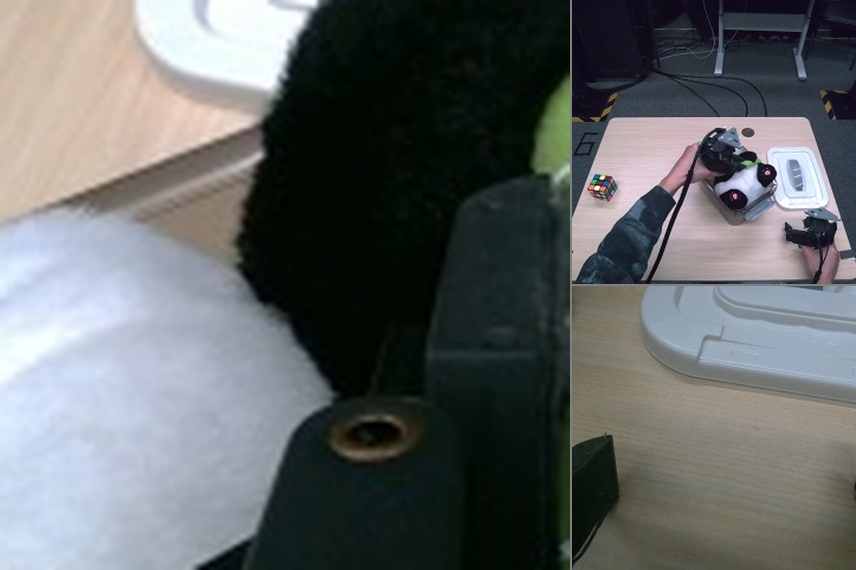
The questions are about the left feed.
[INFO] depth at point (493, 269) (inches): 3.4
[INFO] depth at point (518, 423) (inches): 2.9
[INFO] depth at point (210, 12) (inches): 14.7
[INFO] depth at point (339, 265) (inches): 5.5
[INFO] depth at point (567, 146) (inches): 4.7
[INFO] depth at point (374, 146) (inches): 5.4
